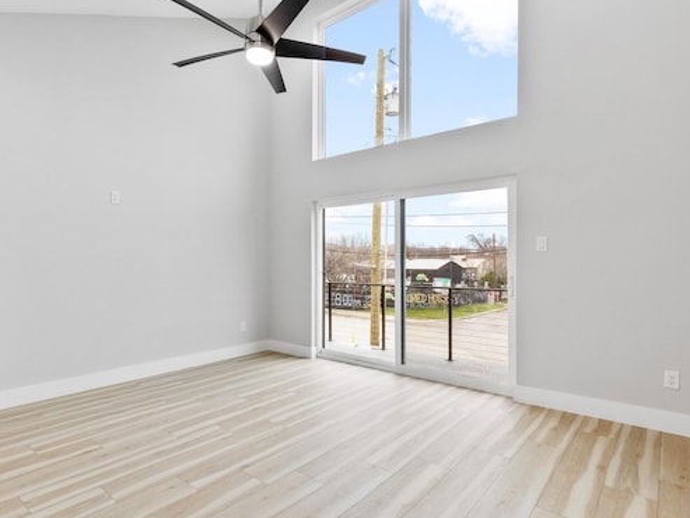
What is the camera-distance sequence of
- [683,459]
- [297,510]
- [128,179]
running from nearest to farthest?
[297,510] → [683,459] → [128,179]

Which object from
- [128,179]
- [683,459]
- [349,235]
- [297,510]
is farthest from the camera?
[349,235]

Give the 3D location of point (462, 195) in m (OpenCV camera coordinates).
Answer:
(1.10, -0.61, 4.26)

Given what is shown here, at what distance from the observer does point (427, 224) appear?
4.49 m

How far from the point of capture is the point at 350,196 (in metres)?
4.99

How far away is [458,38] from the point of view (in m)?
4.30

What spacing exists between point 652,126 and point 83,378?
16.7 ft

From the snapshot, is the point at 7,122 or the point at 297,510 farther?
the point at 7,122

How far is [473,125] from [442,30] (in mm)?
1108

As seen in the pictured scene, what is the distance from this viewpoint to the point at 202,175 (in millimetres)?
4889

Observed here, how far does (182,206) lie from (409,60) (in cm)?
287

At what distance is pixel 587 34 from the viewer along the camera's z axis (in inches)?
138

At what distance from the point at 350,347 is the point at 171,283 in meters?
2.16

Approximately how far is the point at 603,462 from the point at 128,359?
4.00 metres

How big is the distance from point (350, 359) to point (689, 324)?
3044 mm

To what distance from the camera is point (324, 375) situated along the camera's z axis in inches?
180

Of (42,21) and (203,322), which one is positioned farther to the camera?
(203,322)

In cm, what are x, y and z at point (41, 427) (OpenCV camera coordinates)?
(-222, 123, 310)

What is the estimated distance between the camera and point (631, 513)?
224 cm

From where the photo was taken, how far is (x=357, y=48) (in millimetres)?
5064

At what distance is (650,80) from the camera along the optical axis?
326 cm

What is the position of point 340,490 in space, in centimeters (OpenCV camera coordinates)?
(-3, 122, 236)

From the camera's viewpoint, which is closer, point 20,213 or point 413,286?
point 20,213
